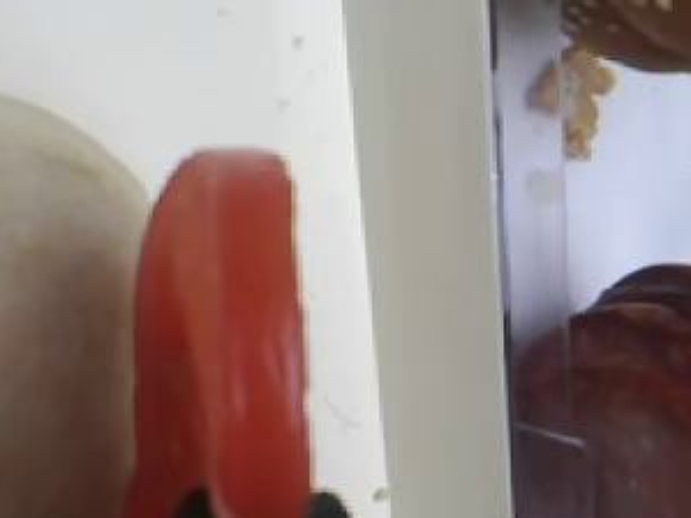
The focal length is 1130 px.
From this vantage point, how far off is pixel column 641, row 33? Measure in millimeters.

203 mm.

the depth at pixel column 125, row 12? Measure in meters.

0.162 m.

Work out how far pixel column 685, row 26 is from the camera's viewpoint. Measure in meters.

0.189 m.

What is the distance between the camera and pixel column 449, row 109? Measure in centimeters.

19.3 cm.

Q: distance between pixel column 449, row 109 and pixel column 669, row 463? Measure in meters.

0.075 m.

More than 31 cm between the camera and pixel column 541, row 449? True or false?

False.

